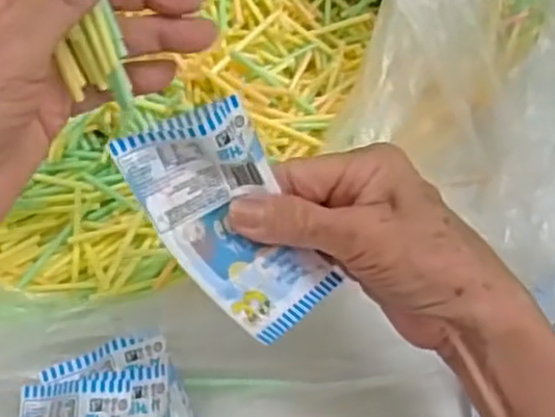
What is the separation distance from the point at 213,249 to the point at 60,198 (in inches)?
5.76

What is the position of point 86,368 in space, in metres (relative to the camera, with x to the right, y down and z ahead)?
(-0.096, 0.080, 0.375)

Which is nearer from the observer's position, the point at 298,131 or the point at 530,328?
the point at 530,328

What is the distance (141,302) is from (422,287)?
0.502 feet

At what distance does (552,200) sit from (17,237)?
290 millimetres

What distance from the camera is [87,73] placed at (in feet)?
0.971

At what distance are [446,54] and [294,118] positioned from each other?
91 mm

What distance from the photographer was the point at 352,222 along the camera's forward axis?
31.2 centimetres

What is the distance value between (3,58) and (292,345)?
0.748ft

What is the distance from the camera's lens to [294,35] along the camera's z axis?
465mm

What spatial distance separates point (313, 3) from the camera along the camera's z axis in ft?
1.603

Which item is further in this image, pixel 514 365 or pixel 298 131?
pixel 298 131

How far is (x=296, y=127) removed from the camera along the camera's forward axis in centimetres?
44.1

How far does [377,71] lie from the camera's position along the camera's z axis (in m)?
0.413

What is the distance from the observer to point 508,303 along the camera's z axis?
1.002 ft

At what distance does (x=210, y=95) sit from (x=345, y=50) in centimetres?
9.1

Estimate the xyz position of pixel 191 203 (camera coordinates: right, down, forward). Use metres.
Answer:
(-0.036, -0.002, 0.319)

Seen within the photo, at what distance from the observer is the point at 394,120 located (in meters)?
0.413

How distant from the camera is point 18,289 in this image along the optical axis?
15.52 inches

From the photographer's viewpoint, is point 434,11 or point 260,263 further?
point 434,11

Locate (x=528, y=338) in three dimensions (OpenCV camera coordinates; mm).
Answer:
(97, 51, 303)
